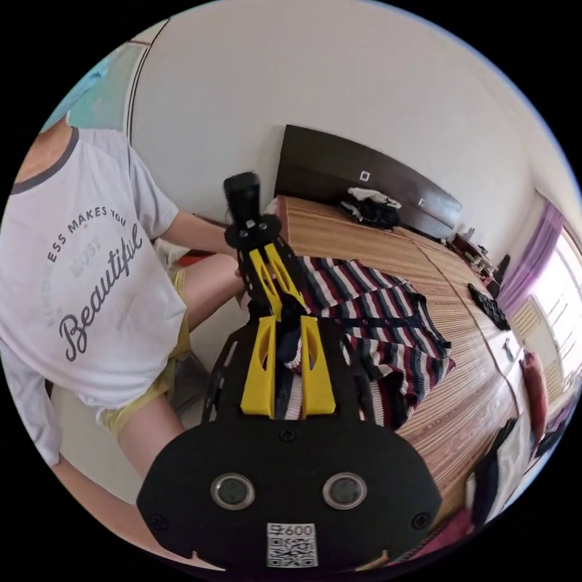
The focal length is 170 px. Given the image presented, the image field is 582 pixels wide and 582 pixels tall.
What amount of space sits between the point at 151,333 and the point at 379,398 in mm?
516

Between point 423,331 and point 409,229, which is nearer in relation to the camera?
point 423,331

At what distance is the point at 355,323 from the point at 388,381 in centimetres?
17.7

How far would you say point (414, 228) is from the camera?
1420 millimetres

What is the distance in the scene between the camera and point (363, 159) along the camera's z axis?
1.052m

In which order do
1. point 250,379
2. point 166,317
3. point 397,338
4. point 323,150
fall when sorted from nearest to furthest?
point 250,379 → point 166,317 → point 397,338 → point 323,150

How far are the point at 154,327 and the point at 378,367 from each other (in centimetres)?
50.6

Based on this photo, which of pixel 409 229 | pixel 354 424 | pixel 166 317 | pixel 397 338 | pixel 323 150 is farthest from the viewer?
pixel 409 229

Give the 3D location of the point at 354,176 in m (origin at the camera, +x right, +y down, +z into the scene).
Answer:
(0.521, -1.010, 1.146)

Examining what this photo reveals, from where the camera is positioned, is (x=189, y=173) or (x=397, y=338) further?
(x=189, y=173)

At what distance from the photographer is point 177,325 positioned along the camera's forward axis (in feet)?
1.287

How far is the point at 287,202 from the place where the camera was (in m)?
1.084

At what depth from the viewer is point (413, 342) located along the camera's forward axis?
43.0 cm

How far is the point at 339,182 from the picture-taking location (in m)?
1.185

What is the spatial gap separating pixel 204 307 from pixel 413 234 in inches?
64.93

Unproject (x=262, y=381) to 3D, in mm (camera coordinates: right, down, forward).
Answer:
(-12, 36, 69)

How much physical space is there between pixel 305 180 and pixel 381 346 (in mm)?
1337

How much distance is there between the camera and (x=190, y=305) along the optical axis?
0.451 meters

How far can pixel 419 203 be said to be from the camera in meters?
1.247

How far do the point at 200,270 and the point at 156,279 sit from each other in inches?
6.53

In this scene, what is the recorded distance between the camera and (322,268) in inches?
23.01

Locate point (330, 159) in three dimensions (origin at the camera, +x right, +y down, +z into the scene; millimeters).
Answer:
(314, -1105, 1073)

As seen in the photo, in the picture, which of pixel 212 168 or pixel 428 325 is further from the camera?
pixel 212 168
